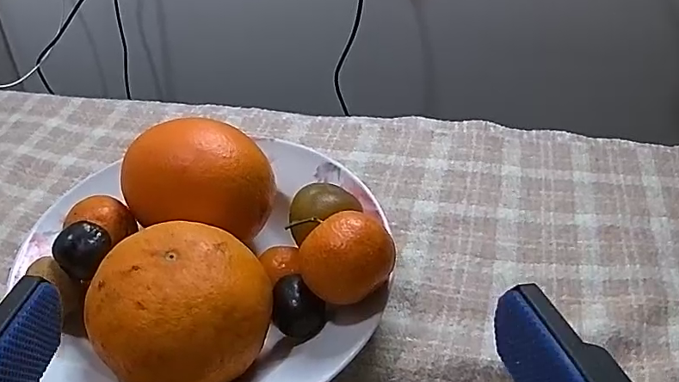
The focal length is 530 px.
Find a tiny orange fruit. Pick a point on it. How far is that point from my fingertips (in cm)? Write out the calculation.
Where the fingertips would meet: pixel (279, 283), depth ≈ 12.9 cm
Tiny orange fruit: pixel (349, 253), depth ≈ 18.6 cm
Ahead = object depth - fingertip depth = 18.6 - 12.9 = 5.7 cm
Right of the fingertips ≈ 2.6 cm
Down from the fingertips ≈ 0.5 cm
Total distance = √(ahead² + right² + down²) = √(5.7² + 2.6² + 0.5²) = 6.3 cm
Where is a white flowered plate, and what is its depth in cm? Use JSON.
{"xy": [287, 373], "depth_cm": 18.6}
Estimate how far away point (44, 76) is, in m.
0.665
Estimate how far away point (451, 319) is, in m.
0.221
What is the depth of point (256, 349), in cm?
18.7
